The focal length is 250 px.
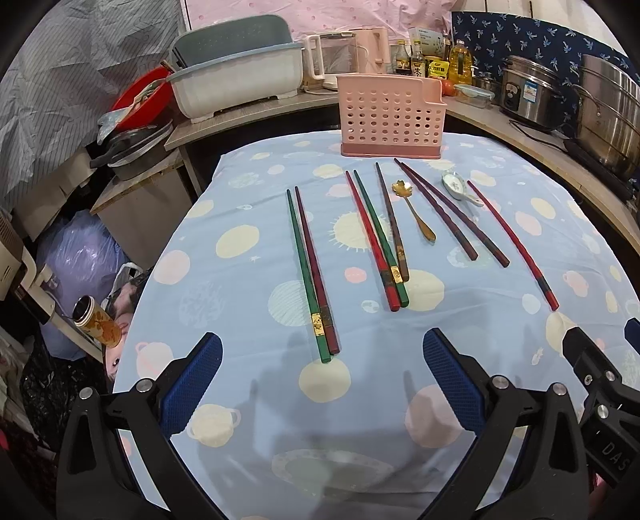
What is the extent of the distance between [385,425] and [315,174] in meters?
0.335

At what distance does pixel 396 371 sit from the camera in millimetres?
155

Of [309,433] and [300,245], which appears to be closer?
[309,433]

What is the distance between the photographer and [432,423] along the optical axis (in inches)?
4.90

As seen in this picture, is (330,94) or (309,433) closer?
(309,433)

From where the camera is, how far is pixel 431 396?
0.138 metres

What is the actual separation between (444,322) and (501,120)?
78.4 centimetres

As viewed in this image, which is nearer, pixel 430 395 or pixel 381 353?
pixel 430 395

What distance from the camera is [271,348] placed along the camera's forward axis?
0.177 metres

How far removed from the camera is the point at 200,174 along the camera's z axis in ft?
2.111

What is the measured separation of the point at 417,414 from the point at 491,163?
1.527ft

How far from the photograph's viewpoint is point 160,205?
0.622m

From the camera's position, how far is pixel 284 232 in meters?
0.270

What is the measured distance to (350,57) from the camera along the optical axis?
27.43 inches

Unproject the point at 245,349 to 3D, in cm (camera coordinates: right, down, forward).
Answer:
(-5.9, 7.0, 17.7)

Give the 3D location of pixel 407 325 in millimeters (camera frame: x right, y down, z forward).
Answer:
(67, 51, 179)

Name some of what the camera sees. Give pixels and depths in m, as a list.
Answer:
- flower-shaped bowl (414, 212): 0.277 m

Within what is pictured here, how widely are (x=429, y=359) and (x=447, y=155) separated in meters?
0.425
